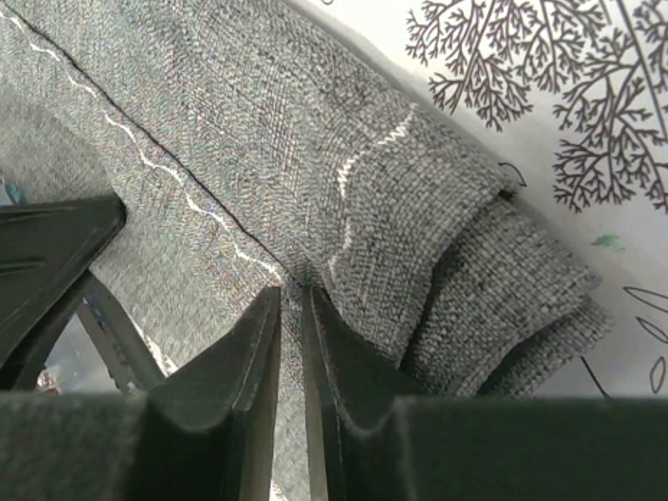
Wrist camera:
if the hand moves 0.3 inches straight ahead, does it still fall short of the cloth at pixel (265,161)
=> yes
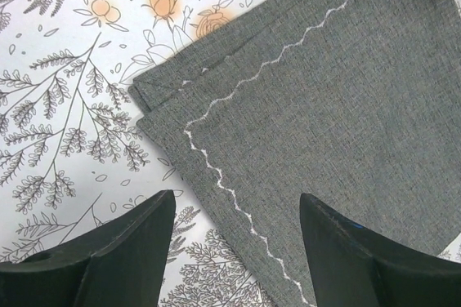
if the hand moves 9 inches straight ahead, does it still fall short of the grey cloth at pixel (373,118)
=> no
